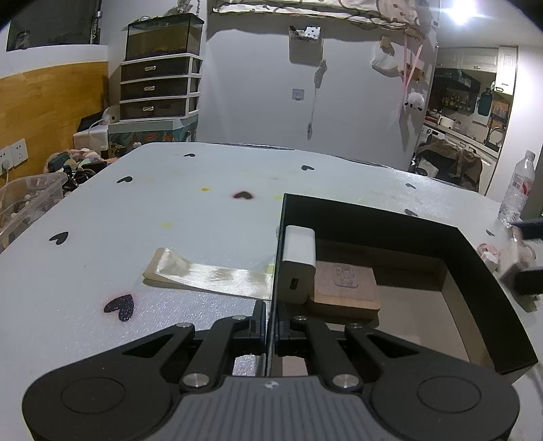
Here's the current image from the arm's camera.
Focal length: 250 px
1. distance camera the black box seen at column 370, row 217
228 millimetres.
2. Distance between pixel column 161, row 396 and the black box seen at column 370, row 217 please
225 millimetres.
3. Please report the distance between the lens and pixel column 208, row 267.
234 millimetres.
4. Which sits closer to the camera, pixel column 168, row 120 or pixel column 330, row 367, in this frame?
Pixel column 330, row 367.
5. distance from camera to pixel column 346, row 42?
835 millimetres.
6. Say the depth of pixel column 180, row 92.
836 millimetres.
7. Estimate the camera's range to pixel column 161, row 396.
51 millimetres.
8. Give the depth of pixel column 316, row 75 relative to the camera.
954 millimetres.
